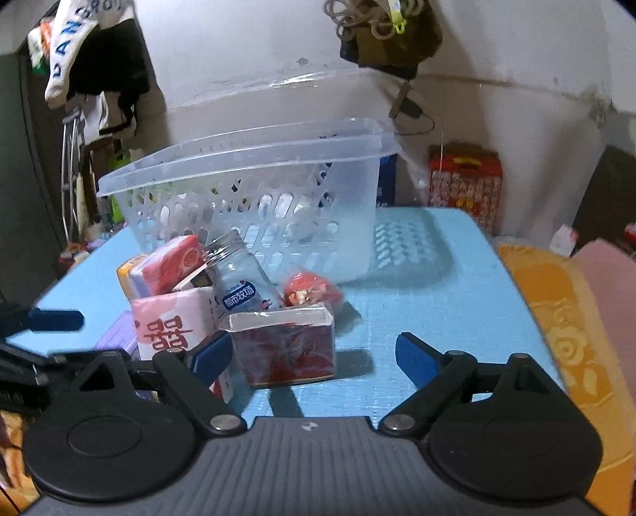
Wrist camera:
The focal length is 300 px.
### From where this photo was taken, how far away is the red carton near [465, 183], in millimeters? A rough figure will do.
845 millimetres

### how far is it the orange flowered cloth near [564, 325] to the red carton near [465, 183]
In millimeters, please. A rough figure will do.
579 millimetres

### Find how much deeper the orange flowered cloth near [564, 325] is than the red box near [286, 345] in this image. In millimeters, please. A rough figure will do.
255 millimetres

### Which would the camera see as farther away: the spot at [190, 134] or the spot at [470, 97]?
the spot at [190, 134]

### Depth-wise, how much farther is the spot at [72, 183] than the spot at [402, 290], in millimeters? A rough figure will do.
892 millimetres

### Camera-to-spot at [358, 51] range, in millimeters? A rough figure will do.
599 millimetres

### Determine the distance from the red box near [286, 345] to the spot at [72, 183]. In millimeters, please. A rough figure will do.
1670 millimetres

